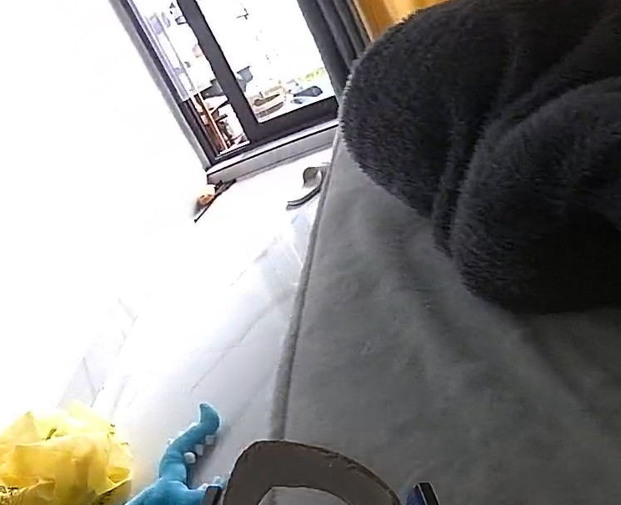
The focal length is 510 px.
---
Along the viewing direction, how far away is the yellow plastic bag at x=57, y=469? 0.8 meters.
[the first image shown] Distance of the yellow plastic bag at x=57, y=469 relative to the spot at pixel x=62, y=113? 1.2 meters.
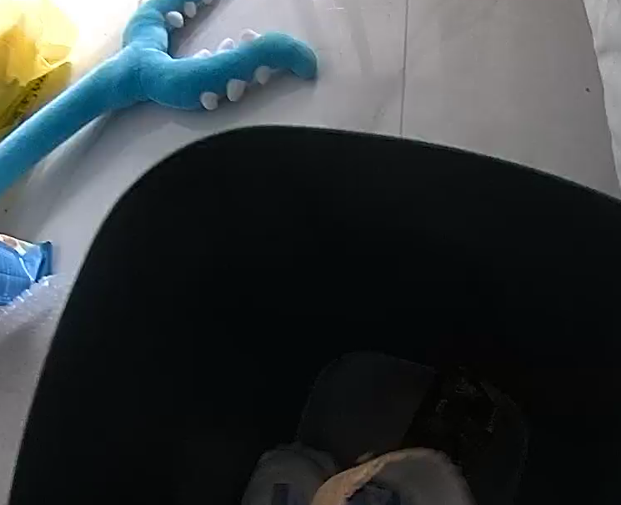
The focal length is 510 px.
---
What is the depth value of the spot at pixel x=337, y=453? 0.4 meters.
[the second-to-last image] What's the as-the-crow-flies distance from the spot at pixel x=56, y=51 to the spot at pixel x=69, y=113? 0.3 meters.
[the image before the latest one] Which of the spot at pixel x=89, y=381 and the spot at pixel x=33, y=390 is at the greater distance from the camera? The spot at pixel x=89, y=381.
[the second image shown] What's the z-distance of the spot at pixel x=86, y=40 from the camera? 0.6 meters.
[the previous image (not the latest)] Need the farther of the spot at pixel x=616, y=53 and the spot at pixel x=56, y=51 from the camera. The spot at pixel x=56, y=51.
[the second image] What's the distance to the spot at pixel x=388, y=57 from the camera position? 0.5 meters.
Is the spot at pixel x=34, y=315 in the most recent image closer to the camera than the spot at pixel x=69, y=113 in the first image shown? Yes.
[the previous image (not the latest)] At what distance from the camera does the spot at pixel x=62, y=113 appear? 1.5 meters.
